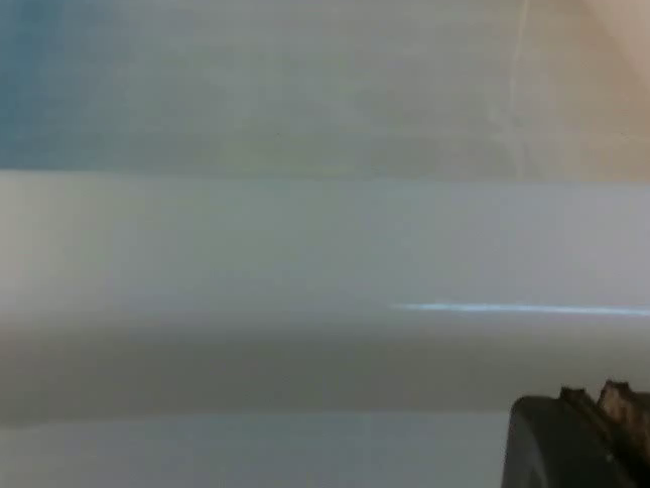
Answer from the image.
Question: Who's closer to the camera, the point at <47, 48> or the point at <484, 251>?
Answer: the point at <484, 251>

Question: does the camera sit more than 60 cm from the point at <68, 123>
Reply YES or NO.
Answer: NO

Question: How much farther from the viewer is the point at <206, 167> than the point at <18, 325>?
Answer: 28.6 cm

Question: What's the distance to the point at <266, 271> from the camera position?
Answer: 12.7 cm

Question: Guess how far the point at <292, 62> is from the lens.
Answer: 48.0 cm

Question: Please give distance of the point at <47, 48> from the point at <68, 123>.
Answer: 7.2 cm

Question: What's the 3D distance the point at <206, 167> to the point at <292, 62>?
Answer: 10.2 cm

